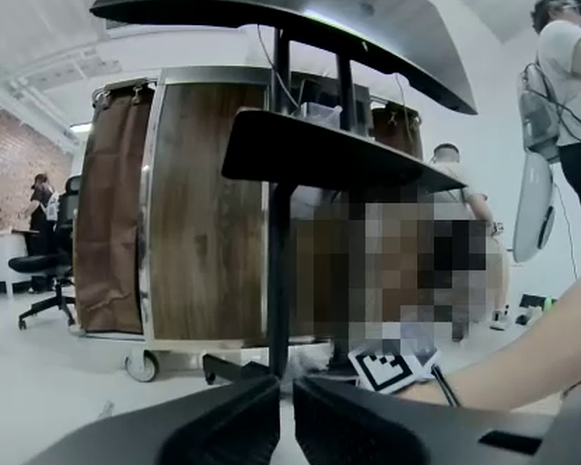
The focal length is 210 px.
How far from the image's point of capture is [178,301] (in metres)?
0.556

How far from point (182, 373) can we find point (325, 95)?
3.789 ft

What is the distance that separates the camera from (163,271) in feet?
1.825

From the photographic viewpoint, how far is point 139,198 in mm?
604

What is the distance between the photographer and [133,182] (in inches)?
23.84

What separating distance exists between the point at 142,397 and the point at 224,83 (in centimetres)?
109.2

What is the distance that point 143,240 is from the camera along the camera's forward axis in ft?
1.807

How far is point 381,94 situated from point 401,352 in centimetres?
95.3

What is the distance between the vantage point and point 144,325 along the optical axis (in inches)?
20.60

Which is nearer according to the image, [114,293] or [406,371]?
[406,371]

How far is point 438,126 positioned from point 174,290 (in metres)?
2.042

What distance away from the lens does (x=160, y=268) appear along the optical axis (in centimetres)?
55.5

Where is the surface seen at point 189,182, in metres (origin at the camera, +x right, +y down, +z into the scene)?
(-0.300, -0.157, 0.602)

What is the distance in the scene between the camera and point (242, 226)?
0.621 meters

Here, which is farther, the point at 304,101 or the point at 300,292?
the point at 300,292

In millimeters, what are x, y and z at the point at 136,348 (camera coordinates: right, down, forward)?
(-497, 352, 513)

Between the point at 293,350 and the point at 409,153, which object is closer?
the point at 293,350
